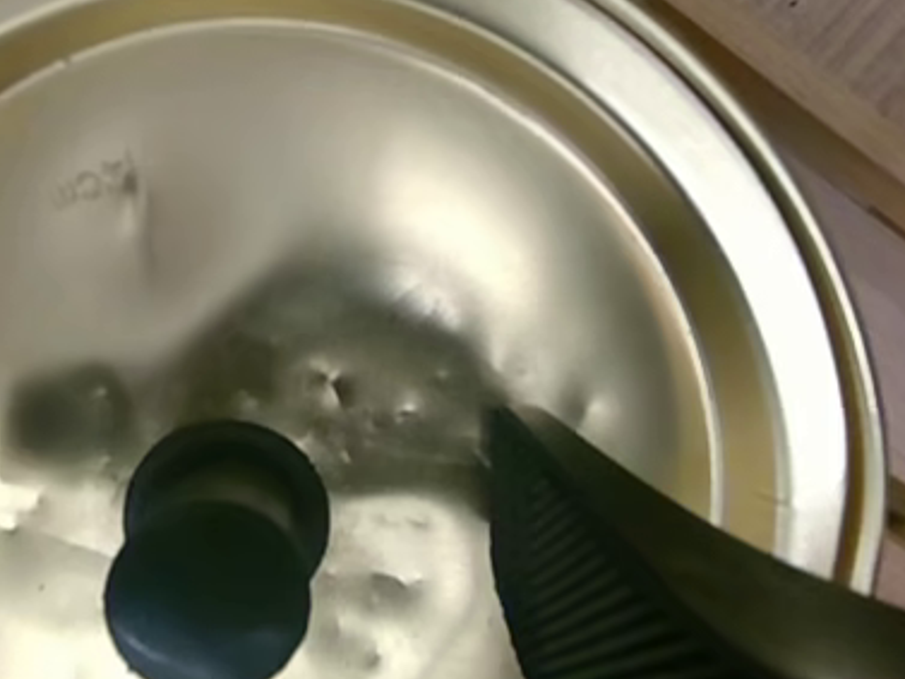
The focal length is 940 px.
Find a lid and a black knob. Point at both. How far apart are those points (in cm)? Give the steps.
Lid: at (315, 161), depth ≈ 12.7 cm
Black knob: at (207, 601), depth ≈ 10.1 cm
Offset in the image plane ≈ 5.0 cm
Depth offset = 12.7 - 10.1 = 2.6 cm
Straight-line distance = √(offset in the image plane² + depth offset²) = √(5.0² + 2.6²) = 5.6 cm
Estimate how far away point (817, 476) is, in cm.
12.4
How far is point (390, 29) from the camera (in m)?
0.126
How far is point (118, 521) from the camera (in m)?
0.128
